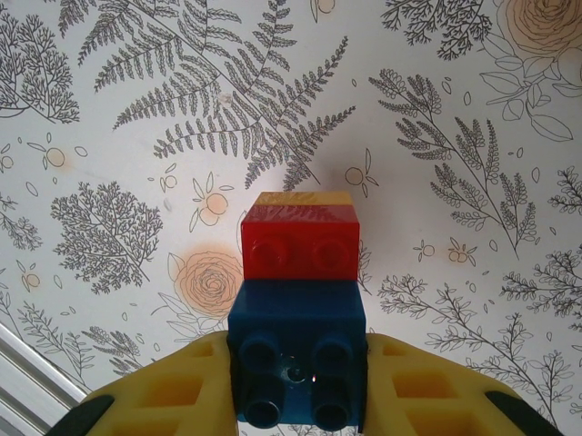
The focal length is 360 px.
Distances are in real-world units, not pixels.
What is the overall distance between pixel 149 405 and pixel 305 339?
3.4 centimetres

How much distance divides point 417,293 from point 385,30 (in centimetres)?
12.4

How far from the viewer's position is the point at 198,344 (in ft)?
0.28

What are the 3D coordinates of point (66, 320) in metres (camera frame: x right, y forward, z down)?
(-0.128, 0.198, 0.058)

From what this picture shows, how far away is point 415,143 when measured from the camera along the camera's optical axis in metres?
0.16

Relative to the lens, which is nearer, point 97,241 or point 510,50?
point 510,50

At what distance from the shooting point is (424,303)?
18.1 cm

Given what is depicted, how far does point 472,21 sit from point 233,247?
0.475ft

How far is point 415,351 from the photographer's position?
0.08 m

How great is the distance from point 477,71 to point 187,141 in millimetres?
131

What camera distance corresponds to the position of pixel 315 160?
0.537 feet

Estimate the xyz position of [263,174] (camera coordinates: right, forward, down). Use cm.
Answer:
(-1.4, 16.7, -2.0)

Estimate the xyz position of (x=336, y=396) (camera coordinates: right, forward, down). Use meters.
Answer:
(0.010, 0.080, 0.040)

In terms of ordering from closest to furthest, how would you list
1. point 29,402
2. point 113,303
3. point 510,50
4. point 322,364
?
point 322,364, point 510,50, point 113,303, point 29,402

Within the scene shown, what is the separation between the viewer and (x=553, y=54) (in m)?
0.14

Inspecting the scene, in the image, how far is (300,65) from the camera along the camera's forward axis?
15.2 centimetres

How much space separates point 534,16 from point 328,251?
0.13 m

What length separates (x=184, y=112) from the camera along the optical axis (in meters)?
0.16

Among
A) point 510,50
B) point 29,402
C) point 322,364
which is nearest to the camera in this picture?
point 322,364

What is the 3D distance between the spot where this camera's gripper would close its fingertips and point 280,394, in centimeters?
1.3

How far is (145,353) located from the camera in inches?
7.92

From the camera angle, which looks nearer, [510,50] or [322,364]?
[322,364]

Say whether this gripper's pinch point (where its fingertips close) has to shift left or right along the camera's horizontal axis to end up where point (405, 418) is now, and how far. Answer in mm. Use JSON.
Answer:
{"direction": "right", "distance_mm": 17}

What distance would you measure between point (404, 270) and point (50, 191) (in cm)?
18.1

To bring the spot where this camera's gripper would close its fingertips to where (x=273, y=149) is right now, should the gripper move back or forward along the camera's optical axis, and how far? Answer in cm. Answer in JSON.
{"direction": "forward", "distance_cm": 7.0}

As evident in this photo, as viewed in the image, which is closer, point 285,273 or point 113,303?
point 285,273

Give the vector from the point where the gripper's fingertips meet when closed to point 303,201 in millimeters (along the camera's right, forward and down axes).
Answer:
(2, 24, -41)
